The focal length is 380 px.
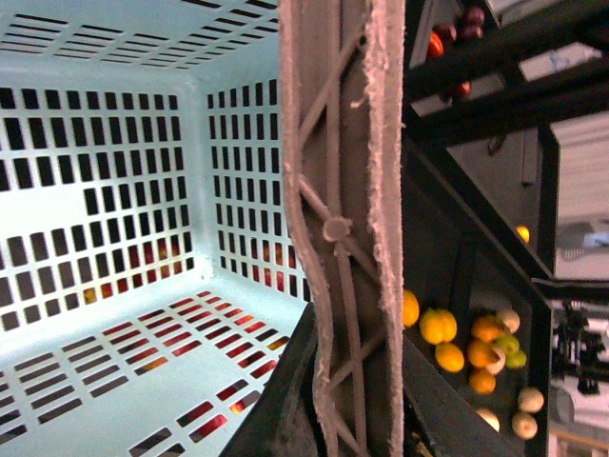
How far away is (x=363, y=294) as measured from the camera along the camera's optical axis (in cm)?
7.1

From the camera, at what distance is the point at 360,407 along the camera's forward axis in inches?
2.77

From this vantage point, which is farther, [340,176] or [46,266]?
[46,266]

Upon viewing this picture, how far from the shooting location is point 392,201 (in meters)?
0.07

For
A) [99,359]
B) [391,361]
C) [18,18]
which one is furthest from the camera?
[99,359]

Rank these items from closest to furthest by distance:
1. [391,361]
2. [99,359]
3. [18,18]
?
[391,361] → [18,18] → [99,359]

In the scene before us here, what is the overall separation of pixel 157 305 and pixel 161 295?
0.01 m

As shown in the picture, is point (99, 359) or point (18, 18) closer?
point (18, 18)

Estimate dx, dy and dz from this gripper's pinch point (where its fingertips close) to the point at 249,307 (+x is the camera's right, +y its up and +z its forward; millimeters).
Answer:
(-58, -46, 241)

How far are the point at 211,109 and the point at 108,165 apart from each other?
0.10m

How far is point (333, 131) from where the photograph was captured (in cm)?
7.0

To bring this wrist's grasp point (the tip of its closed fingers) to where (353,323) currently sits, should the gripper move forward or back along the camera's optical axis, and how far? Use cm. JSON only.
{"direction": "back", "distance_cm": 3.2}

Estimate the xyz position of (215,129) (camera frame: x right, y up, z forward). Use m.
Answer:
(-0.078, 0.091, 0.332)

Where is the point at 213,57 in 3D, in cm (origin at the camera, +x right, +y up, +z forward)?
(-6.7, 13.0, 28.0)

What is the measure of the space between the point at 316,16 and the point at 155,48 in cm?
22.9

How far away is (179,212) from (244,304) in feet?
0.35

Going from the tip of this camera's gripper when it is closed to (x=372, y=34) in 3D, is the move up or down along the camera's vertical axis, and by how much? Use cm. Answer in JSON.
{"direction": "up", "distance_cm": 5.6}

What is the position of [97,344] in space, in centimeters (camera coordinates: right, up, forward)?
(-16.1, -8.7, 29.5)

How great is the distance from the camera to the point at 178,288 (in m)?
0.37

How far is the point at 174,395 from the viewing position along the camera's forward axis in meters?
0.26

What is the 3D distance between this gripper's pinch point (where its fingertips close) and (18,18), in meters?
0.22

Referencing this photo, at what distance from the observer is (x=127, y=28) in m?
0.22

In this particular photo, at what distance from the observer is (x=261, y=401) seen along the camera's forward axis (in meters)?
0.07

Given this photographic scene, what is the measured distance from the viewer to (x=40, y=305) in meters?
0.29

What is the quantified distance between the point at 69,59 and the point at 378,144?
0.919 ft

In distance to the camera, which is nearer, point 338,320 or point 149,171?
point 338,320
